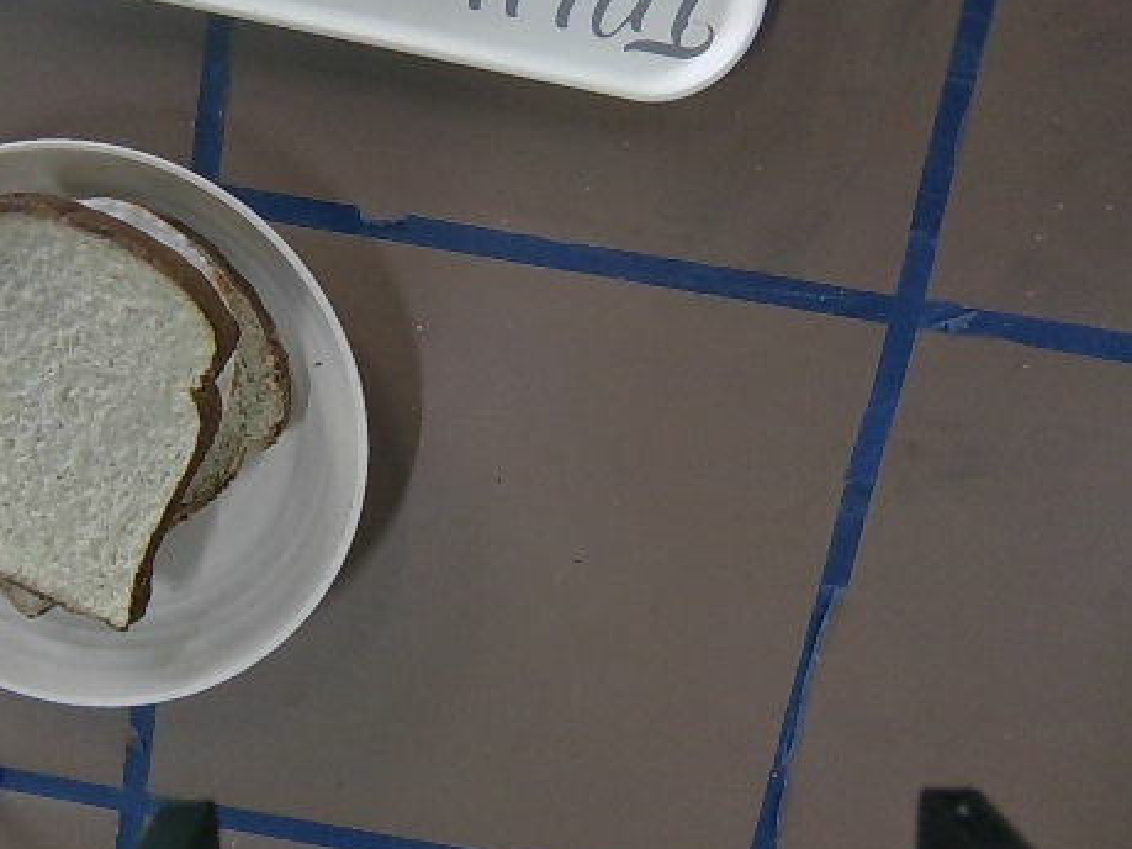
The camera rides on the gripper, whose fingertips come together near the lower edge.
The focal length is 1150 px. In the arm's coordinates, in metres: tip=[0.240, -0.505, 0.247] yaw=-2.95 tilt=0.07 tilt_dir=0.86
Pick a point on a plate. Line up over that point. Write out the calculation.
Plate: pixel (250, 566)
Spot straight below the gripper: (548, 459)
Gap right in the picture ≈ -0.110 m
Gap up in the picture ≈ -0.037 m
Picture right, in the arm's axes = (cos(yaw), sin(yaw)) = (cos(-2.95), sin(-2.95)) = (-0.982, -0.190)
Picture up, in the arm's axes = (-sin(yaw), cos(yaw)) = (0.190, -0.982)
Move = gap right * picture right + gap up * picture up = -0.110 * (-0.982, -0.190) + (-0.037) * (0.190, -0.982) = (0.101, 0.057) m
Goal = tip + move = (0.240, -0.505) + (0.101, 0.057) = (0.341, -0.448) m
Length of the move = sqrt(0.101^2 + 0.057^2) = 0.116 m
Lined up already (within 0.02 m)? 0.116 >= 0.02, so no
